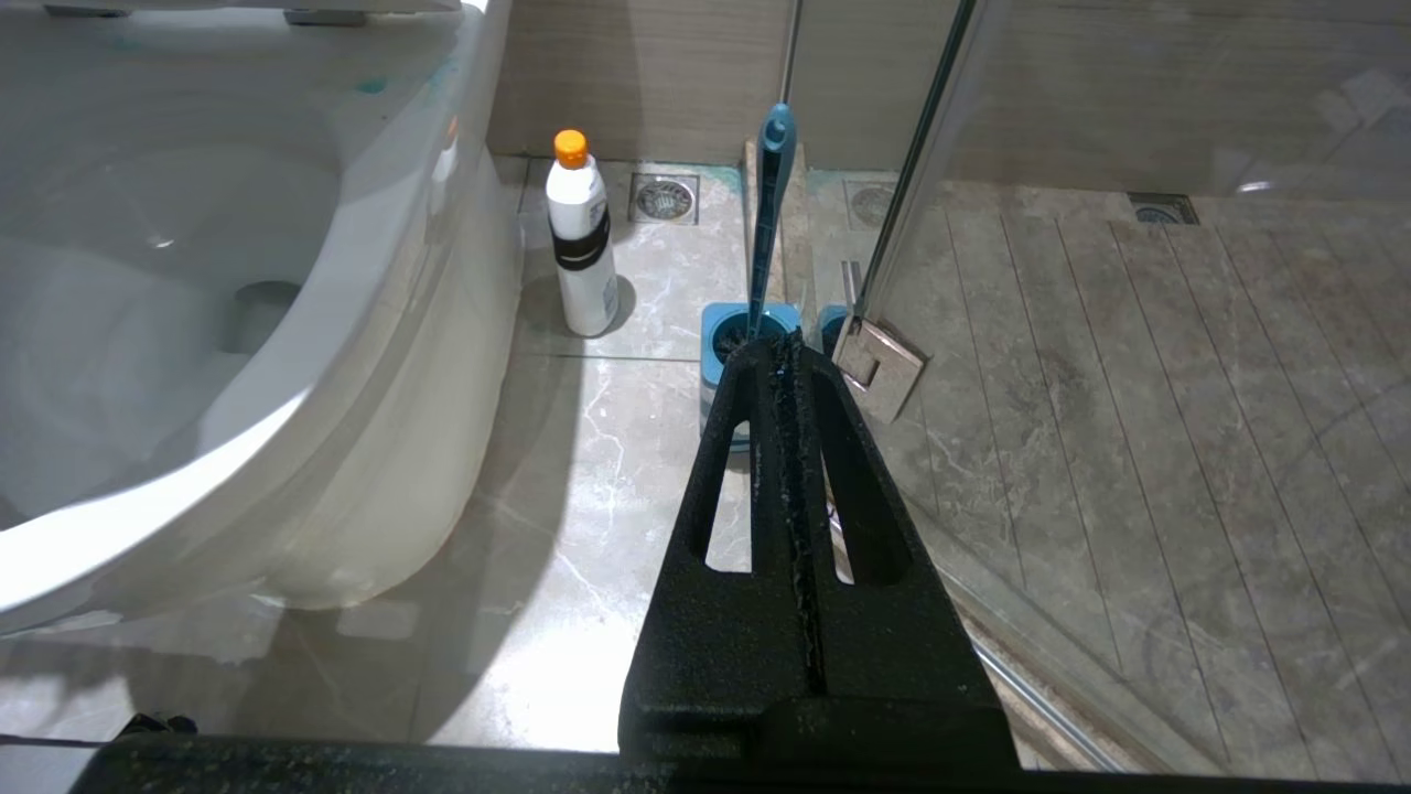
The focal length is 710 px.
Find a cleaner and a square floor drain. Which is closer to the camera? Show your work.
Cleaner: pixel (575, 191), depth ≈ 66.1 cm
Square floor drain: pixel (664, 191), depth ≈ 93.2 cm
Comparison: 66.1 < 93.2
Closer to the camera: cleaner
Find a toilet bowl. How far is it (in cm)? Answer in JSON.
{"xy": [261, 229], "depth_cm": 61.3}
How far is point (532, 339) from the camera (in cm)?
80.4
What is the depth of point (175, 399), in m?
0.551
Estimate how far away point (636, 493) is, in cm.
72.8
